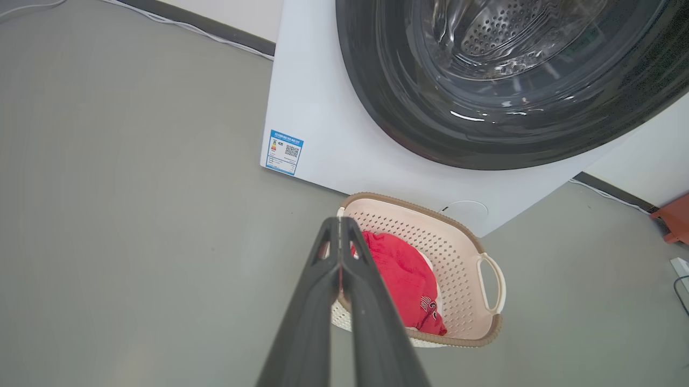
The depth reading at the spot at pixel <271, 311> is 46.0 cm.
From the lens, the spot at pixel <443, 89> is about 44.6 cm away.
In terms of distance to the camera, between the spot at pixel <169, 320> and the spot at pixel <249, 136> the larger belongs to the spot at pixel <249, 136>.
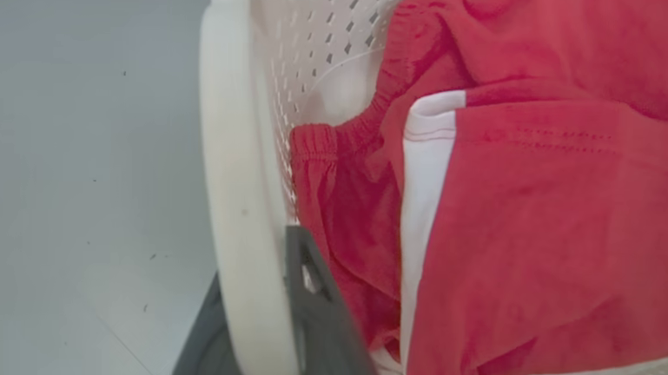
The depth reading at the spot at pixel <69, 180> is 22.5 cm.
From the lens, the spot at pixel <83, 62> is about 23.4 cm away.
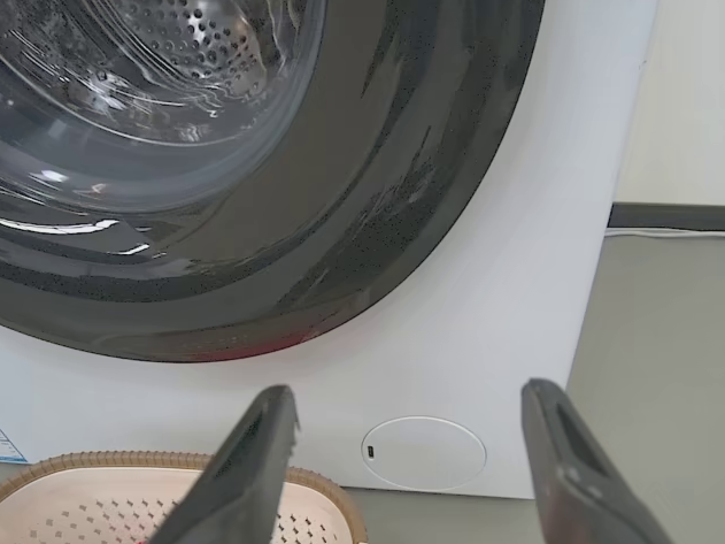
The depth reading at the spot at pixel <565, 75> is 32.8 cm.
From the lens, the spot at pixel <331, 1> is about 29.6 cm away.
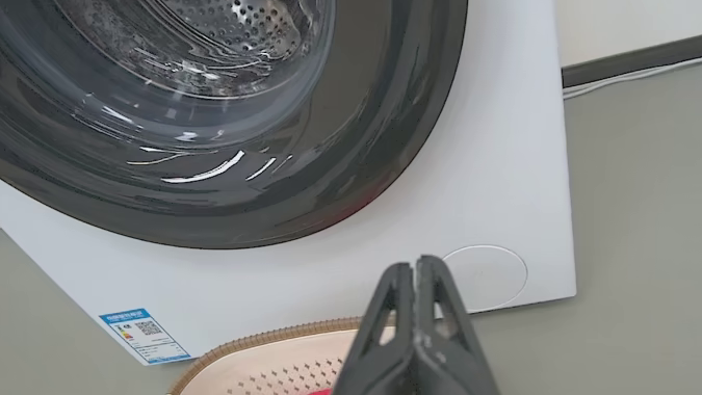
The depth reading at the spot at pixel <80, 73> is 51.3 cm.
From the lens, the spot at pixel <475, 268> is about 60.6 cm away.
